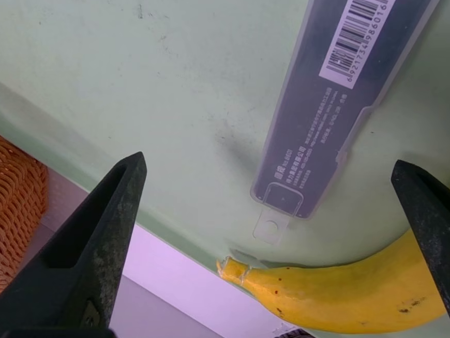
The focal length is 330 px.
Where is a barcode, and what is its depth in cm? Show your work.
Location: (359, 38)
Edge pixels: (339, 22), (375, 39)
Span in pixels = √((375 − 339)² + (39 − 22)²) = 40 px
Physical span ≈ 1.3 cm
Distance = focal length × physical span ÷ span in pixels = 330 × 1.3 ÷ 40 = 10.7 cm
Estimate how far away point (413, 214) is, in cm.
11.0
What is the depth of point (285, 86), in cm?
12.9
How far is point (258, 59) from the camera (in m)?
0.14
